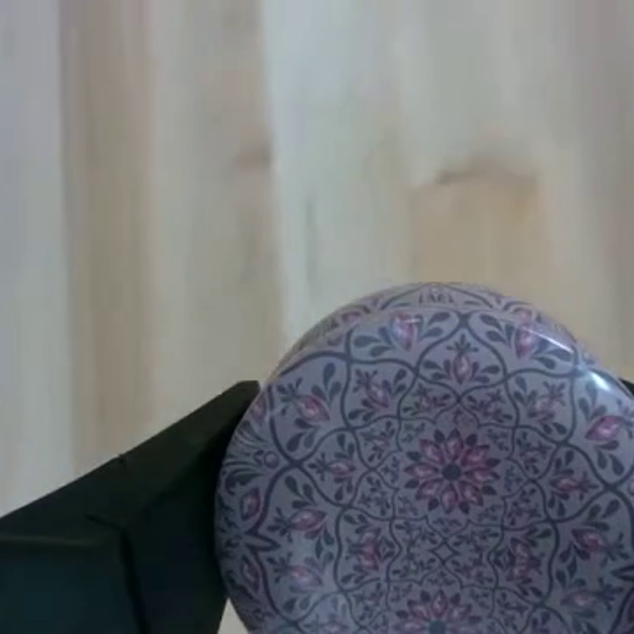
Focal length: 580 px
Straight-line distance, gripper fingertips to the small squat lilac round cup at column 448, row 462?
Roughly 3.4 cm.

